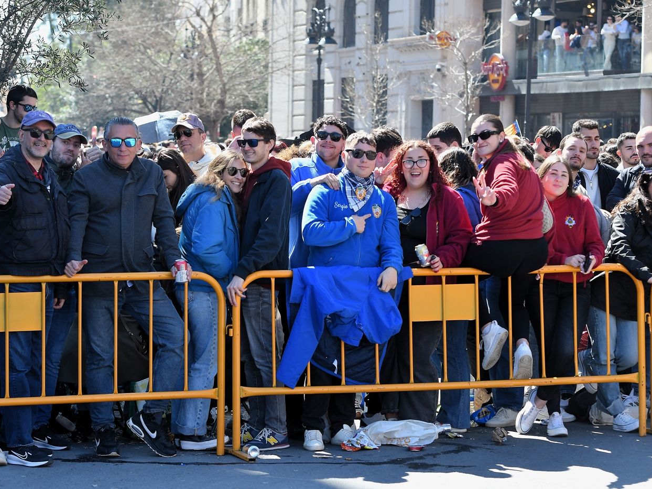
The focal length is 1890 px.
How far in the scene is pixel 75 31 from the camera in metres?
18.1

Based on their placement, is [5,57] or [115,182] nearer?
[115,182]

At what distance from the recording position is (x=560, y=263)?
14.0m

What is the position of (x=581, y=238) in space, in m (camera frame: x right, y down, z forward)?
(1.91, -0.05, 14.10)

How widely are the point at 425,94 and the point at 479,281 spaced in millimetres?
54910

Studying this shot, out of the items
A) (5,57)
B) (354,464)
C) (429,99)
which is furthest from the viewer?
(429,99)

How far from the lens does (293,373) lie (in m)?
12.8

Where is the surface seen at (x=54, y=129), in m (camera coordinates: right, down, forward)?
(-1.80, -0.76, 12.53)

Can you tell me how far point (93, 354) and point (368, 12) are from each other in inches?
2439

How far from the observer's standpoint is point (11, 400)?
11877 millimetres

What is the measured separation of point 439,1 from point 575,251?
53489 millimetres

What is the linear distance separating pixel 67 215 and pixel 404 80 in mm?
58592

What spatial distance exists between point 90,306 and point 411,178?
100 inches

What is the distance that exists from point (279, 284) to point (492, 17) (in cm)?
5322

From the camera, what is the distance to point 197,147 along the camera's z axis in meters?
15.6

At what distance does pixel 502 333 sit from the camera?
525 inches

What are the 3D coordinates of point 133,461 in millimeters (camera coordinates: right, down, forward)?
(-1248, 1410, 12303)

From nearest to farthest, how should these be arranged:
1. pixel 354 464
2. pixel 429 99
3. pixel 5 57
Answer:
pixel 354 464
pixel 5 57
pixel 429 99

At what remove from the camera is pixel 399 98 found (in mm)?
70770

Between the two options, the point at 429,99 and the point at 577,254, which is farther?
the point at 429,99

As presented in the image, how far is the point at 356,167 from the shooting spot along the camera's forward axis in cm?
1312

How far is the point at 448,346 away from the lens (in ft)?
46.0

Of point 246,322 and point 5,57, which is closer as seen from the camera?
point 246,322
